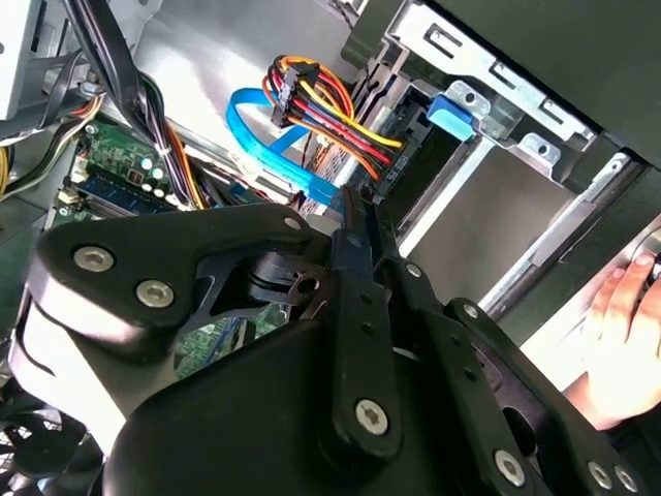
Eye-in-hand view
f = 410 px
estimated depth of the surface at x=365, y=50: 125 mm
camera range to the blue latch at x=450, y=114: 142 mm
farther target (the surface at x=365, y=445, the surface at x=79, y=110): the surface at x=79, y=110
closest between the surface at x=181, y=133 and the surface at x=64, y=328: the surface at x=64, y=328
